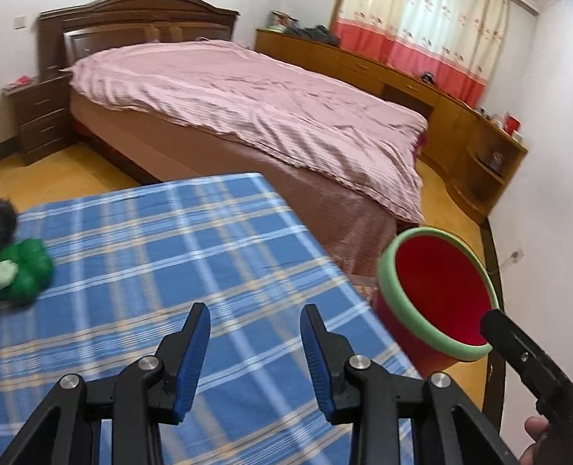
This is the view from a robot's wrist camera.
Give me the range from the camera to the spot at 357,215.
75.8 cm
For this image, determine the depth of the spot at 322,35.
257.5 cm
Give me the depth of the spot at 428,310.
52.1 cm
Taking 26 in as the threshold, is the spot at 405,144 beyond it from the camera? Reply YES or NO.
YES
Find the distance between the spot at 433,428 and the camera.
5.2 cm
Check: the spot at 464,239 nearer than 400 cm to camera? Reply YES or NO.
YES
